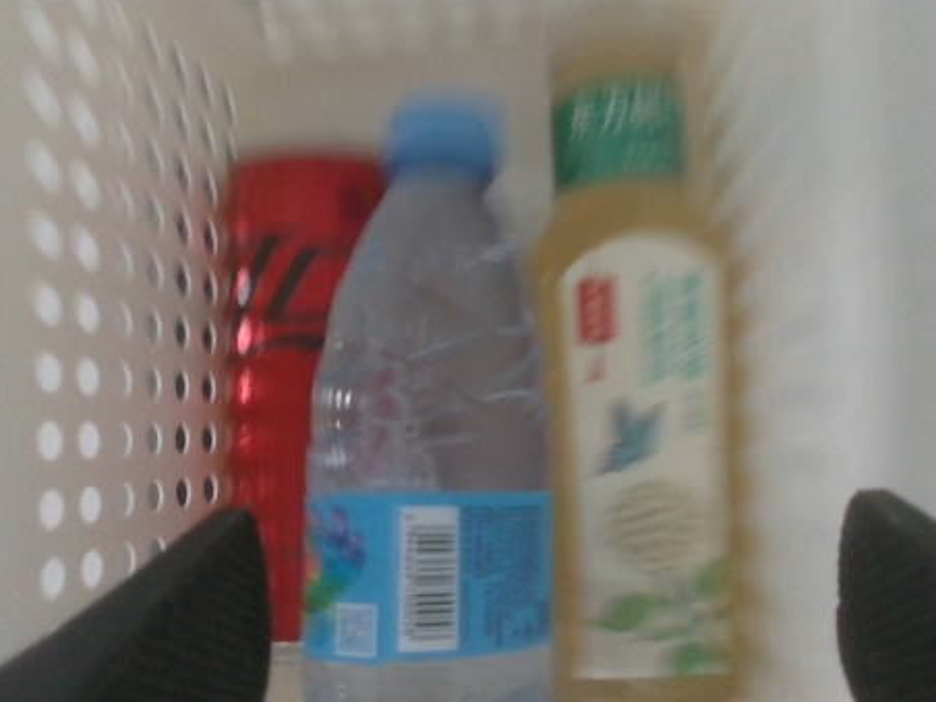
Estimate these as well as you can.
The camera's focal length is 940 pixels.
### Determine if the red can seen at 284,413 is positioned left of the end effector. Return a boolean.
True

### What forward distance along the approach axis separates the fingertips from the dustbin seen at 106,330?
13.5 cm

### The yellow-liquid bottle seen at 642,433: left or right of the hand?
Right

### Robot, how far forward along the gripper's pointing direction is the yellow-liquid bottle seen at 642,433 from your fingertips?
11.6 cm

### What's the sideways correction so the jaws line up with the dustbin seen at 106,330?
Left 11.5 cm

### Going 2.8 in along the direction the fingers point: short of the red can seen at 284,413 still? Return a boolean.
True

